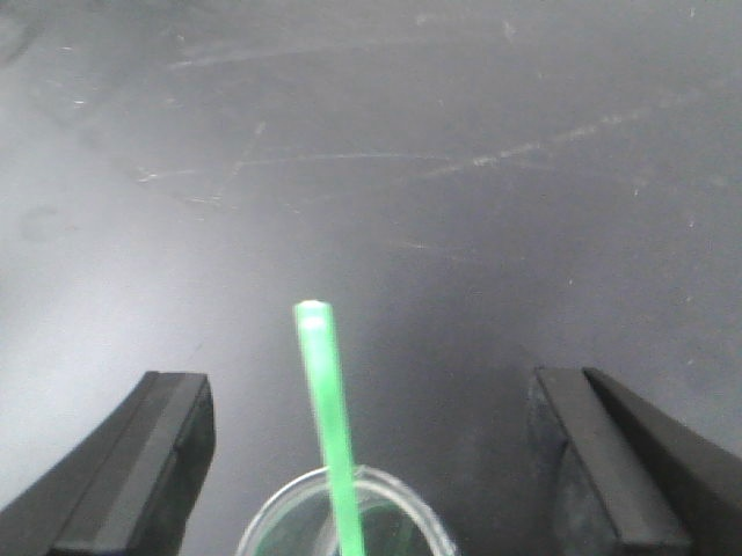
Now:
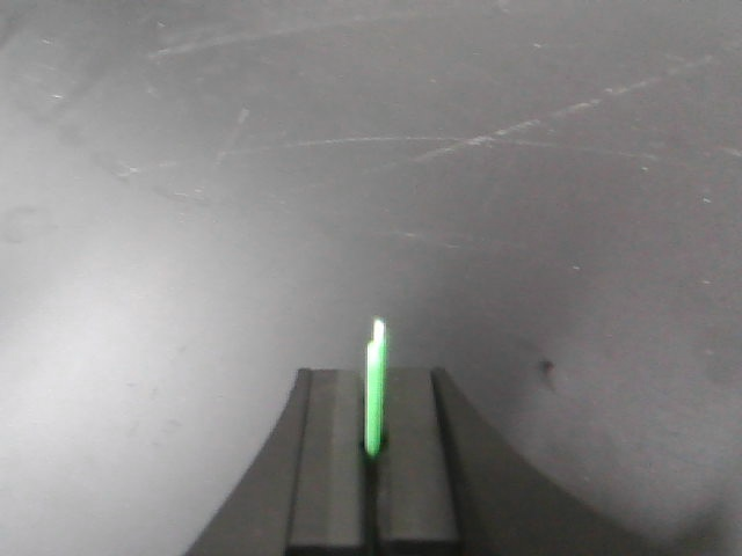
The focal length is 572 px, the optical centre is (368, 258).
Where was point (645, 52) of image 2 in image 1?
[638, 85]
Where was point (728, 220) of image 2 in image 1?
[711, 243]
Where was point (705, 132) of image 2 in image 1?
[692, 162]
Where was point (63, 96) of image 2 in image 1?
[84, 102]
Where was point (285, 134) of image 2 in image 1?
[300, 148]
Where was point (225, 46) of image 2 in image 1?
[243, 62]
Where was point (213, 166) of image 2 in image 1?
[230, 174]
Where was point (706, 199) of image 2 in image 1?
[691, 223]
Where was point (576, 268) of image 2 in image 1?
[571, 282]
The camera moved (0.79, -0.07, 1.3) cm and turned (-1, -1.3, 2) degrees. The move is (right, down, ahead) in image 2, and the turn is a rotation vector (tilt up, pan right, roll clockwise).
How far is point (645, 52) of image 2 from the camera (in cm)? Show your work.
In image 1: (638, 85)
Lens distortion: small
With the camera's turn undone = (638, 85) rotated by (1, 1.3, -2) degrees = (649, 62)
Shift in y = 62 - 52 = 10 px
Pixels from centre = 62 - 258 = -196 px
Depth = (focal length * move down - pixels from centre * move ahead) / shift = (572 * (-0.07) - (-196) * 1.3) / 10 = (-40.04 - (-254.8)) / 10 = 214.76 / 10 = 21.5 cm
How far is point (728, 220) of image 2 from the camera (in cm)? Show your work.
In image 1: (711, 243)
Lens distortion: small
With the camera's turn undone = (711, 243) rotated by (1, 1.3, -2) degrees = (728, 220)
Shift in x = 728 - 728 = 0 px, too small to triangulate
Depth ~ 17.4 cm
